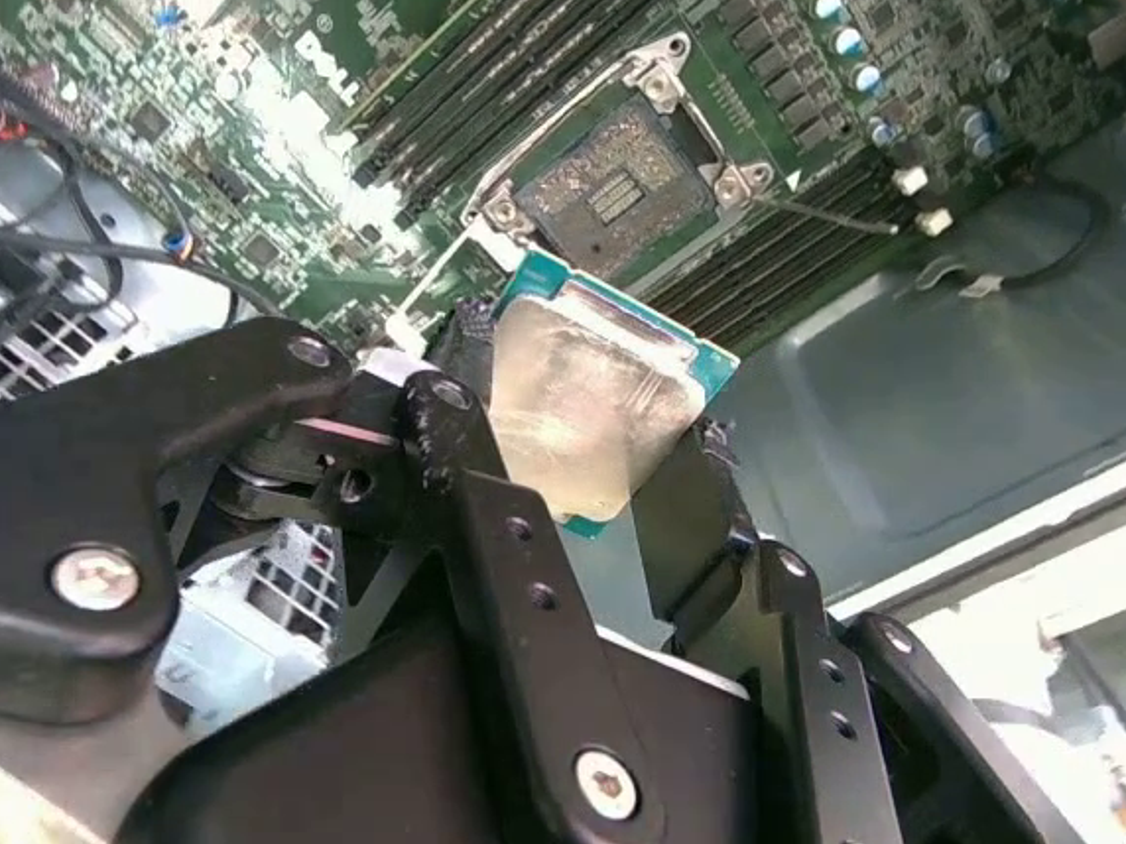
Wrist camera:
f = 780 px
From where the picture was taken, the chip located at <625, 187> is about 29.0 cm away.
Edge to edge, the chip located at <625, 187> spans 5.8 cm.
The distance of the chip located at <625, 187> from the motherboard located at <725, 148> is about 3.8 cm.
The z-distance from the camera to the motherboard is 28.2 cm.
